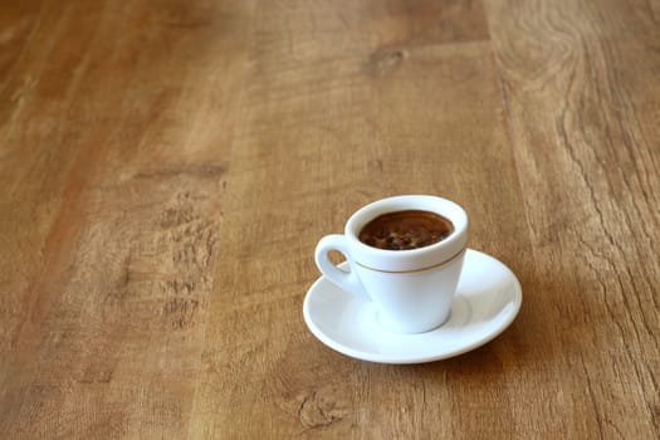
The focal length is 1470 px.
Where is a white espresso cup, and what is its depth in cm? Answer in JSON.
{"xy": [400, 270], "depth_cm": 79.3}
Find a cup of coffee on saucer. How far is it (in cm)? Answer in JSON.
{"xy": [409, 286], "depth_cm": 79.9}
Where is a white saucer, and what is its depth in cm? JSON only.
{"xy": [441, 342], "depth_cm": 81.2}
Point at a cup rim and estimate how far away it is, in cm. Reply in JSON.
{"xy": [407, 254], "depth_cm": 78.6}
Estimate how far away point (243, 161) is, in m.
1.10
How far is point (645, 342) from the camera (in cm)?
80.5
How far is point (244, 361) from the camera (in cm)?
84.4
